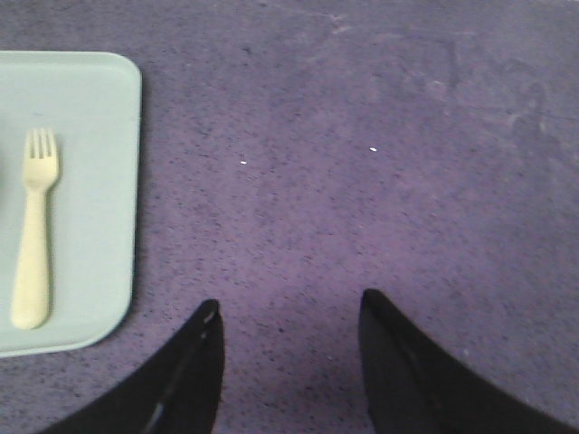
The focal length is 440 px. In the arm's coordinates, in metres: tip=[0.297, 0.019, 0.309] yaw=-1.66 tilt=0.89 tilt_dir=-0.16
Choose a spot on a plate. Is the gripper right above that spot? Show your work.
Plate: pixel (79, 94)
Going straight down, the gripper lands at: (271, 414)
Error right in the image ≈ -0.170 m
Error up in the image ≈ 0.254 m
Image right, in the arm's axes = (cos(yaw), sin(yaw)) = (cos(-1.66), sin(-1.66)) = (-0.089, -0.996)
Image up, in the arm's axes = (-sin(yaw), cos(yaw)) = (0.996, -0.089)
Move = error right * image right + error up * image up = -0.170 * (-0.089, -0.996) + 0.254 * (0.996, -0.089) = (0.268, 0.147) m
New position = tip + move = (0.297, 0.019) + (0.268, 0.147) = (0.565, 0.166) m
Distance to move = sqrt(0.268^2 + 0.147^2) = 0.306 m
Lined up (within 0.02 m)? 0.306 >= 0.02, so no
